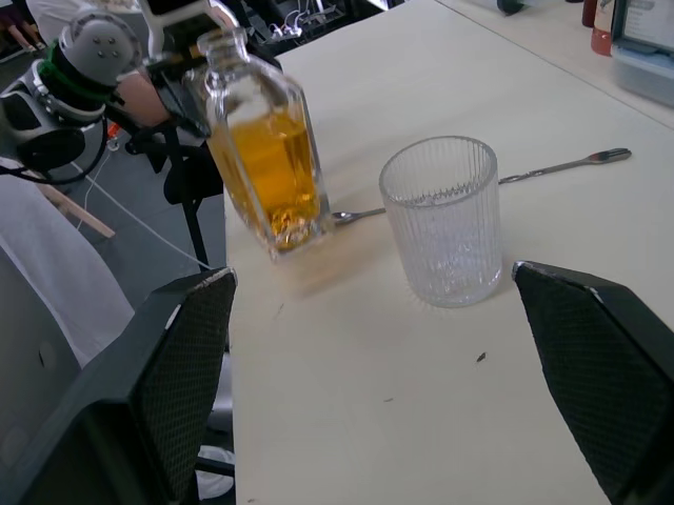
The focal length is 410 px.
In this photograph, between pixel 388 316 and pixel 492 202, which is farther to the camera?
pixel 388 316

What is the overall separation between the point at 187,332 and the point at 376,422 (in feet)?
0.642

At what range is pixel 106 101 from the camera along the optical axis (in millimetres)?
381

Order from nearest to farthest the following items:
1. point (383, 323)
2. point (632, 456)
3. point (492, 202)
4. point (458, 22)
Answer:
point (632, 456) → point (492, 202) → point (383, 323) → point (458, 22)

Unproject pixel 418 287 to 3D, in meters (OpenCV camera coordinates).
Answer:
(0.055, 0.026, 0.284)

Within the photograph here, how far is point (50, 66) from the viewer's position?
347mm

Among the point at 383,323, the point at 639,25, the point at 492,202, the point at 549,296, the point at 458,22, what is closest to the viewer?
the point at 549,296

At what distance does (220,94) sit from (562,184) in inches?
10.48

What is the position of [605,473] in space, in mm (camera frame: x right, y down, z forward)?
(47, 39, 71)

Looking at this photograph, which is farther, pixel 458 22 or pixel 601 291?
pixel 458 22

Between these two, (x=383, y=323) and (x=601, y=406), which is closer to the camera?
(x=601, y=406)

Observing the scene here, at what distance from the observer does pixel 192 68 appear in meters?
0.332

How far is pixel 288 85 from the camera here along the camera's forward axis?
0.826 feet

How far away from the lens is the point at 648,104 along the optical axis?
0.362m

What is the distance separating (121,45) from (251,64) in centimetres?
16.7

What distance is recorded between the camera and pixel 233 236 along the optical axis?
398 mm

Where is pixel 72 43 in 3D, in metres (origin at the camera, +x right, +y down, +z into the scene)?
(-0.220, -0.171, 0.337)

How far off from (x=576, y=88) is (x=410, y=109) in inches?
6.63

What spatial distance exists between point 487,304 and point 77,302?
924 mm

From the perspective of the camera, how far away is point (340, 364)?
27.5 centimetres

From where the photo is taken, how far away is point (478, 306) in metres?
0.277

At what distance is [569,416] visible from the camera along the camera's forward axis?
82 mm
